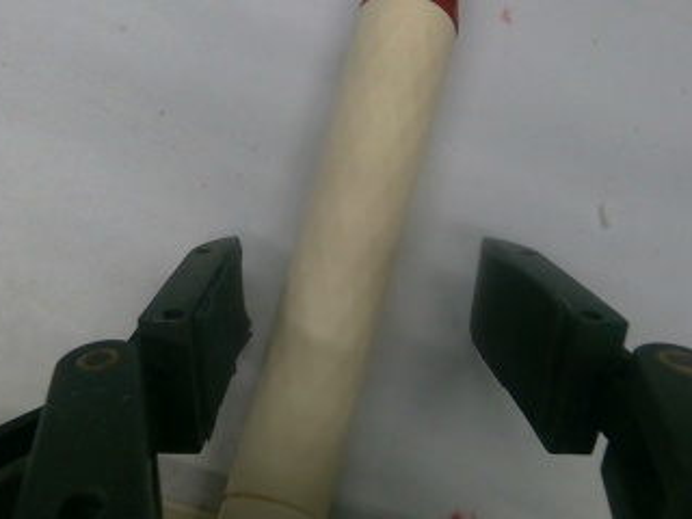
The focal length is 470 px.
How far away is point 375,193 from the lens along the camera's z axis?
102mm

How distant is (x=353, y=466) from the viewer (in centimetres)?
10.6

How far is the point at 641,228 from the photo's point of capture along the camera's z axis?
0.12m

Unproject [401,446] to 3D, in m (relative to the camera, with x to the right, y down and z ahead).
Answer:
(0.012, 0.043, 0.108)

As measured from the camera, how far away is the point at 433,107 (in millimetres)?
111

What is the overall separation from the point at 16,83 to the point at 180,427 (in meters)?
0.10

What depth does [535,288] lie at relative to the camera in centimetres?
7.7

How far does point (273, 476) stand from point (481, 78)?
0.11m

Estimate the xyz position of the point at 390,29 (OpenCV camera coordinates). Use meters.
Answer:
(0.010, -0.052, 0.106)

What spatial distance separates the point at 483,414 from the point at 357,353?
36mm

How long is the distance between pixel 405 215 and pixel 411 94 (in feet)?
0.09

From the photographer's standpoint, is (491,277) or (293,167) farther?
(293,167)

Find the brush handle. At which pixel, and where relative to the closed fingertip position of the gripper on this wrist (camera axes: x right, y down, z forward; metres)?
[351, 269], offset (-0.002, -0.004, -0.013)

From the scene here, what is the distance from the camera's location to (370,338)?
4.07 inches

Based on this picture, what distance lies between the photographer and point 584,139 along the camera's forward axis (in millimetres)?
127

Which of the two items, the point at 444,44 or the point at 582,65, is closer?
the point at 444,44

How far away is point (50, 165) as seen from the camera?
10.7 centimetres
